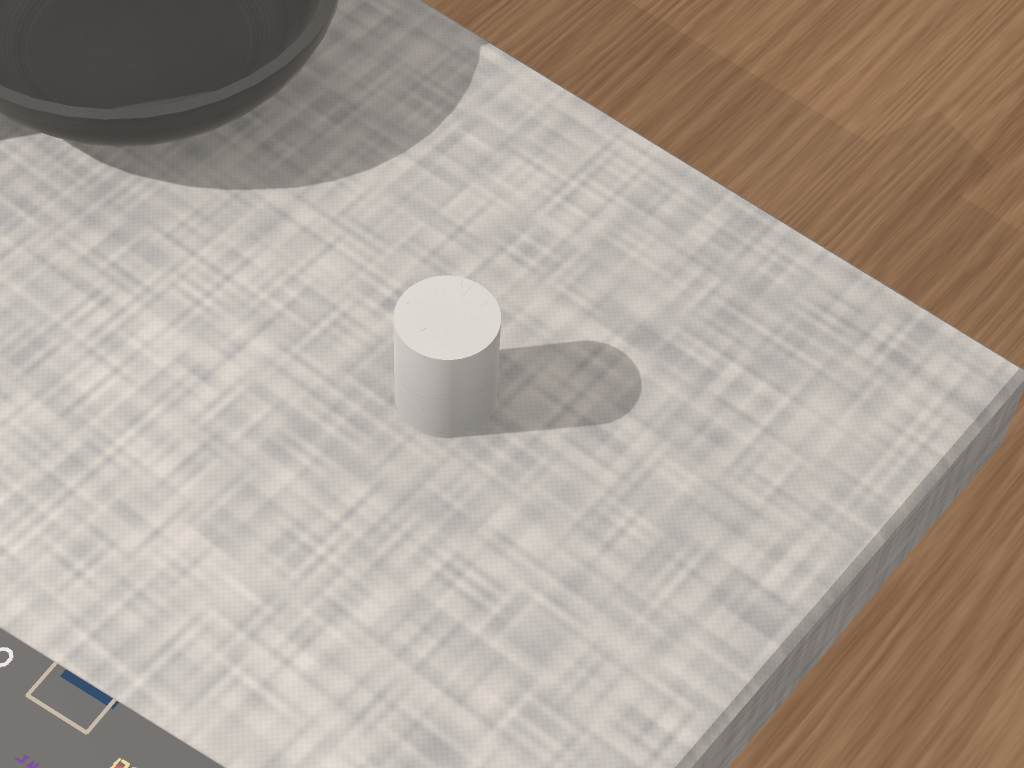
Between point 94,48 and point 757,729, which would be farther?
point 94,48

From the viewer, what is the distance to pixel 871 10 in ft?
5.853

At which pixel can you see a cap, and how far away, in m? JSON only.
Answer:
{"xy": [446, 355], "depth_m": 0.413}

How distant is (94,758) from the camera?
387 mm

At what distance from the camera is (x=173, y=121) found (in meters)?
0.449

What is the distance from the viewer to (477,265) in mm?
462

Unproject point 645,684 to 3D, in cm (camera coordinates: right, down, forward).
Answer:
(2.6, 5.7, 40.1)

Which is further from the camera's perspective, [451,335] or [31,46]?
[31,46]

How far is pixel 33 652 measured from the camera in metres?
0.399

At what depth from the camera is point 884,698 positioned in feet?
4.563

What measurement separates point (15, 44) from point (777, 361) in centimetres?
19.2

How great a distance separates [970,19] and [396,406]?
4.729ft

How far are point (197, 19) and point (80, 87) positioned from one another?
34mm

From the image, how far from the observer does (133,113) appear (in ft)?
1.461

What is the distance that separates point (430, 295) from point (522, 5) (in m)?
1.383

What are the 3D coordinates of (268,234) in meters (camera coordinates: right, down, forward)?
(-0.054, -0.033, 0.465)

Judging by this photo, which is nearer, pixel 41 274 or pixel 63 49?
pixel 41 274

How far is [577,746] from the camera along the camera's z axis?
0.393 m
